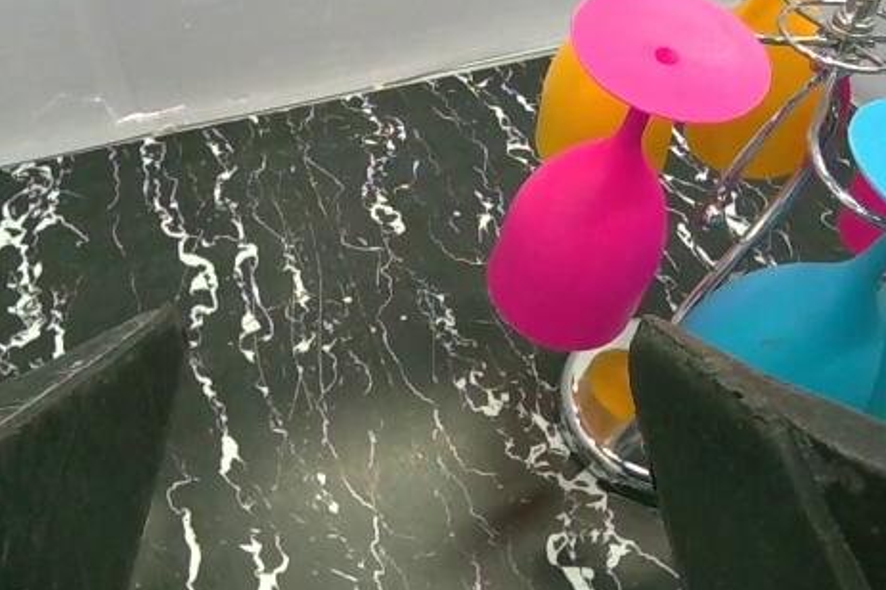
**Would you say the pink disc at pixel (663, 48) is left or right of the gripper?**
right

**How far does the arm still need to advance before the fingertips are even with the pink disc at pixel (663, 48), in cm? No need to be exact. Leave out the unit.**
15

